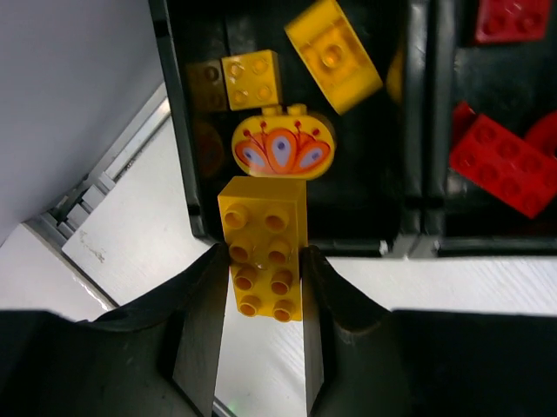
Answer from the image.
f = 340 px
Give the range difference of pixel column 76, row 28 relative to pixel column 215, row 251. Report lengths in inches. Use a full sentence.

The extra depth of pixel column 76, row 28 over pixel column 215, row 251 is 1.6 in.

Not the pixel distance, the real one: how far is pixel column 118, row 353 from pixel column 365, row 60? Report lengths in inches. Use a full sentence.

Taking depth into account, pixel column 118, row 353 and pixel column 365, row 60 are 7.6 in apart.

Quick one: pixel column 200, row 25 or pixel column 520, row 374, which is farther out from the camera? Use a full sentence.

Seen from the camera, of pixel column 520, row 374 and pixel column 200, row 25 the further one is pixel column 200, row 25.

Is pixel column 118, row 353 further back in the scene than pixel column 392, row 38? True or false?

false

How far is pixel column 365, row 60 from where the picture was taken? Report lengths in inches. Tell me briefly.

Pixel column 365, row 60 sits 7.5 in from the camera.

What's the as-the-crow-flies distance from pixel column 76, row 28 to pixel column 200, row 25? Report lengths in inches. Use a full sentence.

The distance separating pixel column 76, row 28 and pixel column 200, row 25 is roughly 2.5 in.

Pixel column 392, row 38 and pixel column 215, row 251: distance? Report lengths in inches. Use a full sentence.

The direct distance between pixel column 392, row 38 and pixel column 215, row 251 works out to 5.1 in.

